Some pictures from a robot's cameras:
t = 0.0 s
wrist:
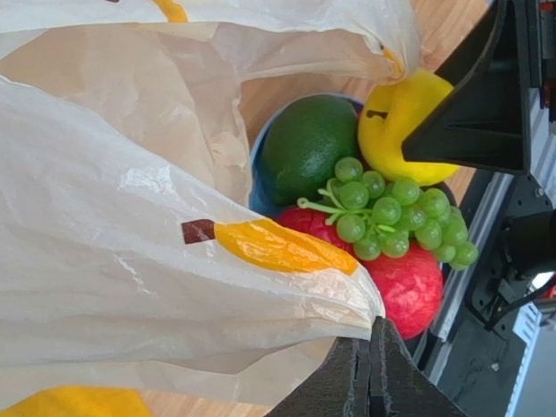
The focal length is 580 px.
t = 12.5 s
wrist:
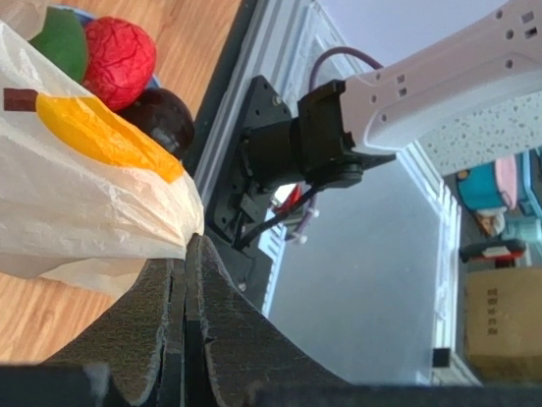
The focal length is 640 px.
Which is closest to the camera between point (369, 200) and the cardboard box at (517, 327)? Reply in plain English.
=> Point (369, 200) is closest.
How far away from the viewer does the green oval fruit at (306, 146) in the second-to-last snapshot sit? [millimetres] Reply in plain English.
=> Its depth is about 395 millimetres.
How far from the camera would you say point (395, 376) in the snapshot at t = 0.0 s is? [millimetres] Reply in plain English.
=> It's about 101 millimetres away.
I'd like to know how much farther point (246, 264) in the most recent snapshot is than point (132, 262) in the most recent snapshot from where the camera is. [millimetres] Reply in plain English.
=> 477 millimetres farther.
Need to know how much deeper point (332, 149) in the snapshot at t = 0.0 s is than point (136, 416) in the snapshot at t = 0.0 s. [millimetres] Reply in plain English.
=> Point (332, 149) in the snapshot at t = 0.0 s is 52 millimetres farther back.
